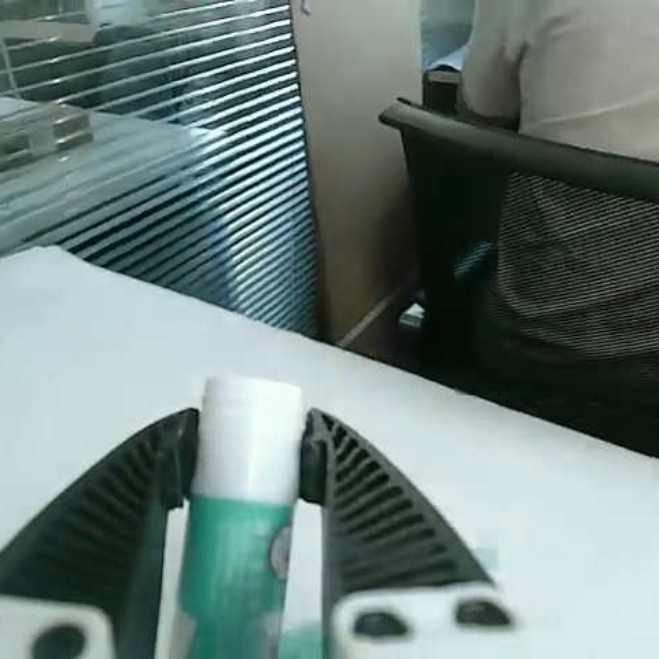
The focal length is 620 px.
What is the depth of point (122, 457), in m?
0.11
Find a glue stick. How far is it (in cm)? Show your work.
Pixel: (251, 422)
Edges: (188, 515), (292, 528)
Apparent size = sqrt((292 - 188)^2 + (528 - 515)^2) = 105 px
True size: about 2.2 cm
Distance from the camera = focal length * true size / apparent size = 620 * 2.2 / 105 = 13.0 cm
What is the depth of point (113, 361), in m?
0.54
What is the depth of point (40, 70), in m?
0.72
